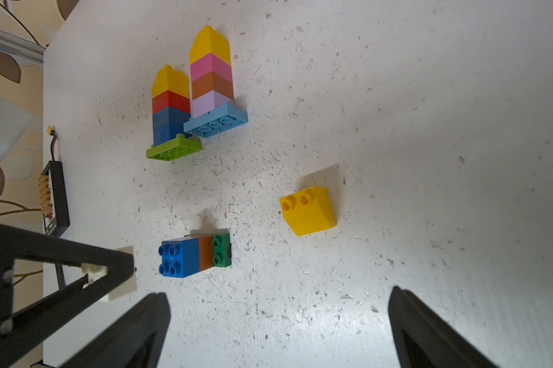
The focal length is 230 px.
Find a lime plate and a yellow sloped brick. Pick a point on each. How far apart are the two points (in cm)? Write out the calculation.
Lime plate: pixel (172, 150), depth ≈ 26.9 cm
Yellow sloped brick: pixel (309, 212), depth ≈ 17.5 cm
Difference across the image ≈ 15.6 cm
Depth difference = 26.9 − 17.5 = 9.4 cm
Total distance = √(difference across the image² + depth difference²) = √(15.6² + 9.4²) = 18.2 cm
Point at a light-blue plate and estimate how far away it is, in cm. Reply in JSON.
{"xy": [217, 122], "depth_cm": 23.9}
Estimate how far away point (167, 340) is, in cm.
28.8
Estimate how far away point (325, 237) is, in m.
0.197
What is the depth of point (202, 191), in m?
0.276
